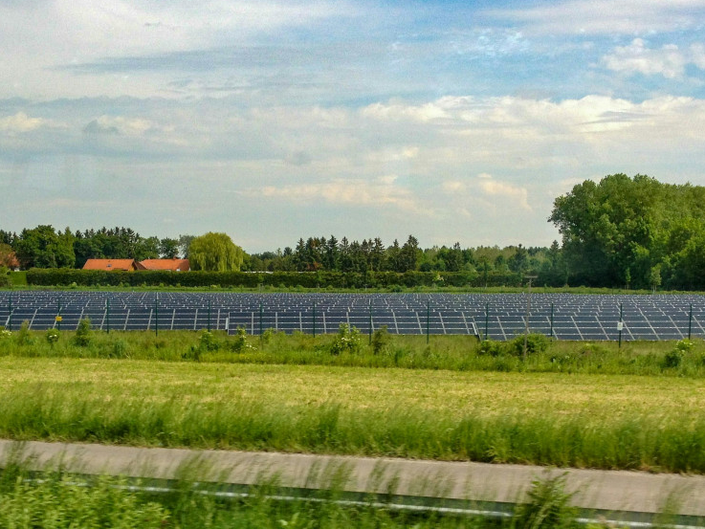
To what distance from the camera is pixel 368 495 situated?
288 inches

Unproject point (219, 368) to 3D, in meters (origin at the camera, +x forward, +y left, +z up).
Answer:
(25.72, 3.85, -3.03)

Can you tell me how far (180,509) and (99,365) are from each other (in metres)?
19.7

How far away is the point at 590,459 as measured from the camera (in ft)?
30.3

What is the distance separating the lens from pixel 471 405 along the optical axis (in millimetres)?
17191

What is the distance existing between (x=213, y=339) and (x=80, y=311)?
695 inches

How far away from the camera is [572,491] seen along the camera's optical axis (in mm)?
8001

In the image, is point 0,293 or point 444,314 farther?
point 0,293

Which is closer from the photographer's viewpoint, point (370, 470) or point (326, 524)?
point (326, 524)

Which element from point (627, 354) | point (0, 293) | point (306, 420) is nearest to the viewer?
point (306, 420)

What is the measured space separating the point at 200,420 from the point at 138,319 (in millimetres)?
33094

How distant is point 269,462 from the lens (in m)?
9.04

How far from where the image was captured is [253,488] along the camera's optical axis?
7520mm

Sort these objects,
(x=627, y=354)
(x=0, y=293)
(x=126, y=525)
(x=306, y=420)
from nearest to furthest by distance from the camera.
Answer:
(x=126, y=525)
(x=306, y=420)
(x=627, y=354)
(x=0, y=293)

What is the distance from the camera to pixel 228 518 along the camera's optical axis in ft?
23.0

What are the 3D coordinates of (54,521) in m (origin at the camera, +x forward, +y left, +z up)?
(6.56, 2.19, -1.89)

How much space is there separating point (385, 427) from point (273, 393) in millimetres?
9565

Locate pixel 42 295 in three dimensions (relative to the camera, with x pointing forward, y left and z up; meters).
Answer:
(67.11, 23.16, -2.32)

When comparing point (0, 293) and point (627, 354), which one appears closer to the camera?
point (627, 354)

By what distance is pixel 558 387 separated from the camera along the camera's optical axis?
22.3m

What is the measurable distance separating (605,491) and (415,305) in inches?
1754

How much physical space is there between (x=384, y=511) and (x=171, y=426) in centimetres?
417

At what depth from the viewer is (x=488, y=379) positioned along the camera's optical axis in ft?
79.1
